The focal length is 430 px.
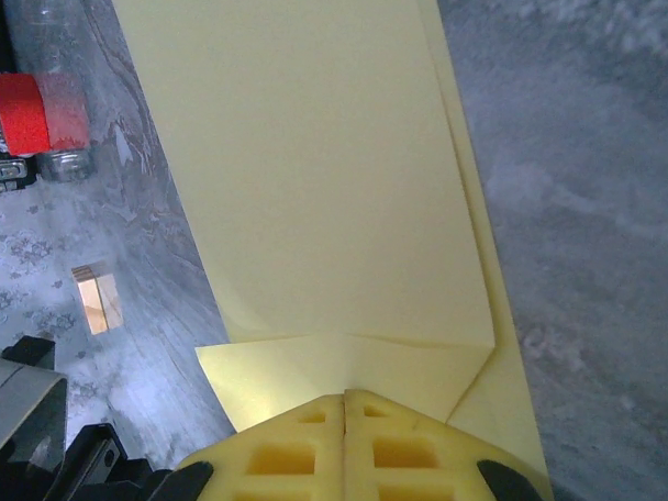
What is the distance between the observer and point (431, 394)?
75mm

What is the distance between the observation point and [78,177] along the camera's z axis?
303 millimetres

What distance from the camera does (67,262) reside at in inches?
21.71

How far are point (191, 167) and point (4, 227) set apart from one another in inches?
25.17

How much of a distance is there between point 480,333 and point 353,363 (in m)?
0.036

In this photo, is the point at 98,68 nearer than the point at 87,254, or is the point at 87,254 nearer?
the point at 98,68

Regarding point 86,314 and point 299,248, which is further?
point 86,314

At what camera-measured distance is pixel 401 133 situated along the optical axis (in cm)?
6.4

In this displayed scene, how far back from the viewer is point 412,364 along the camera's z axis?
0.077 metres

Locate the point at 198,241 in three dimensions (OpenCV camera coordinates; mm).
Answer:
(-46, -3, 147)

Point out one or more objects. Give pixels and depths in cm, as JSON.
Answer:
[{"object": "flat paper", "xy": [318, 186], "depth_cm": 8.5}]

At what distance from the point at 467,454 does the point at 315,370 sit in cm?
4.8

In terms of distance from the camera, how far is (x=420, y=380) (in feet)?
0.251

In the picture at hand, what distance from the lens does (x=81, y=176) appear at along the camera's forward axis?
0.294m

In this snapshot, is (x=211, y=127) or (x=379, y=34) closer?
(x=379, y=34)

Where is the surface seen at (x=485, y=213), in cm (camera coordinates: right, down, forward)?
(2.0, -0.5, 5.6)

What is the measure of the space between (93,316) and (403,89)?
1.378 feet

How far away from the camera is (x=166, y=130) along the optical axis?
140mm
